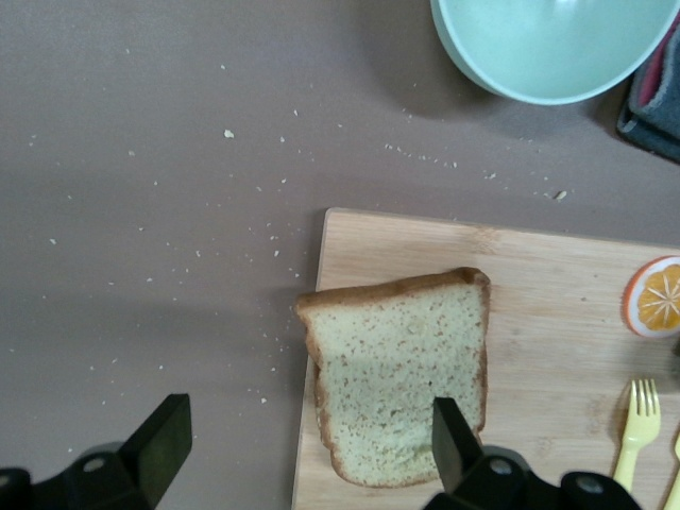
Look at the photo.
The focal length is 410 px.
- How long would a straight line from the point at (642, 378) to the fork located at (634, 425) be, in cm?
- 3.3 cm
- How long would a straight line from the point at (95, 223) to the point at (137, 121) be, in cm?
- 6.6 cm
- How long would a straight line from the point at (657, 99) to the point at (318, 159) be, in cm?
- 19.3 cm
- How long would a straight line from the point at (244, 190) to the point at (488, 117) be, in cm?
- 15.3 cm
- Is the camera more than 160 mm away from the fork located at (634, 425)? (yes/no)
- yes
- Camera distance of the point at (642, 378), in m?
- 0.290 m
